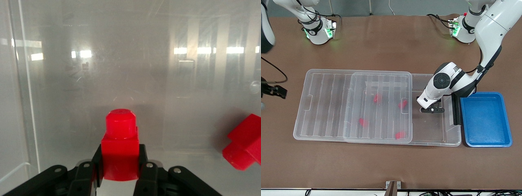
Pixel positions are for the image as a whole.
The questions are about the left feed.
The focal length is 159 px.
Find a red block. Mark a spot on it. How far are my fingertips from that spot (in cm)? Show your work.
Where the fingertips would meet: at (121, 159), depth ~ 16.4 cm
Red block: at (119, 142), depth ~ 12.9 cm
Forward = object depth - fingertip depth = 12.9 - 16.4 = -3.5 cm
Right of the fingertips ~ 0.0 cm
Down from the fingertips ~ -2.7 cm
Distance = sqrt(forward**2 + right**2 + down**2) = sqrt((-3.5)**2 + 0.0**2 + (-2.7)**2) = 4.4 cm
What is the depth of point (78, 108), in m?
0.168
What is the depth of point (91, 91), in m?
0.164
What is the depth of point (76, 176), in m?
0.100
